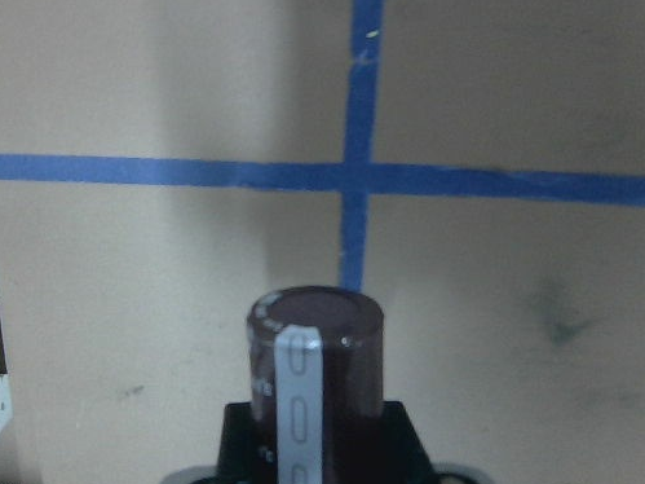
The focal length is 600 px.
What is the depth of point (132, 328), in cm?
23.3
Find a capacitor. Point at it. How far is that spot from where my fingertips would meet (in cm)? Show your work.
Where the fingertips would meet: at (312, 439), depth ≈ 16.0 cm
Capacitor: at (316, 338), depth ≈ 12.7 cm
Ahead = object depth − fingertip depth = 12.7 − 16.0 = -3.3 cm
Right of the fingertips ≈ -0.2 cm
Down from the fingertips ≈ -3.4 cm
Distance = √(ahead² + right² + down²) = √((-3.3)² + (-0.2)² + (-3.4)²) = 4.7 cm
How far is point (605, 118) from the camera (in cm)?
19.6
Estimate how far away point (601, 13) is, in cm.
18.7
